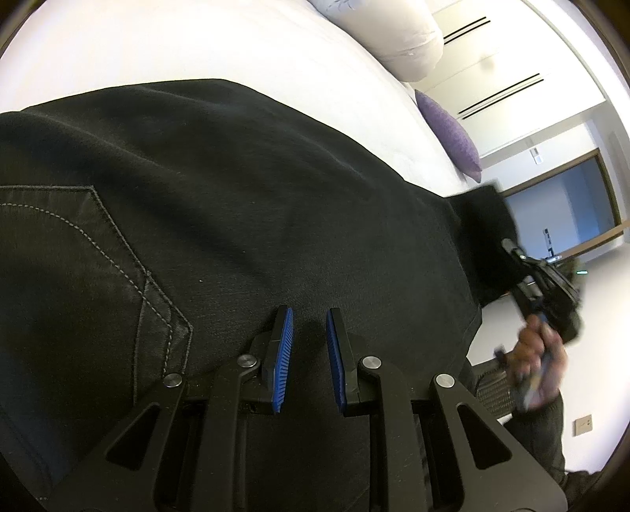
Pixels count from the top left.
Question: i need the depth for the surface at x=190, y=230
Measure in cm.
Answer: 9.6 centimeters

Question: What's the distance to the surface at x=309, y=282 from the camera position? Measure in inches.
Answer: 5.1 inches

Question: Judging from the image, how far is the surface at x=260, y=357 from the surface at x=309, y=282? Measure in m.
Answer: 0.056 meters

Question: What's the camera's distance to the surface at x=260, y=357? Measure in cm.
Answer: 8.1 centimeters

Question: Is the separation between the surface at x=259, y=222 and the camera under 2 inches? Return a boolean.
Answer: false

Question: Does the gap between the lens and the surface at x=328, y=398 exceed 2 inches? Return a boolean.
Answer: true

